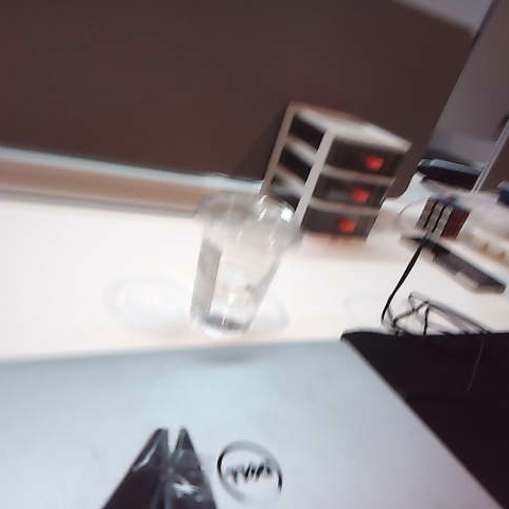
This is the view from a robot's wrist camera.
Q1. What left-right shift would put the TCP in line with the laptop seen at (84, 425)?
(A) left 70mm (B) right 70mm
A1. A

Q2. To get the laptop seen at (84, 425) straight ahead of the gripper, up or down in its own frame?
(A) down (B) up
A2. A

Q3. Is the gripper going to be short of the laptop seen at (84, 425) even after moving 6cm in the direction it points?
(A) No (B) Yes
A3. B

